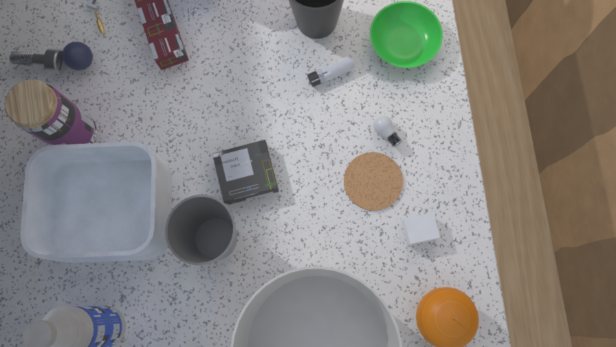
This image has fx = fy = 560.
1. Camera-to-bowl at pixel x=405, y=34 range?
84.9 cm.
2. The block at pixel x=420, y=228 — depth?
76.0 cm.
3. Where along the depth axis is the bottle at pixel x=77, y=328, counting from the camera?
63.0 cm.
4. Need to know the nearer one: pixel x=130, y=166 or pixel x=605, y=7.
Pixel x=130, y=166.
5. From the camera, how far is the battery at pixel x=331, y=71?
82.1 cm.
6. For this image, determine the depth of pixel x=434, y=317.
69.3 cm.
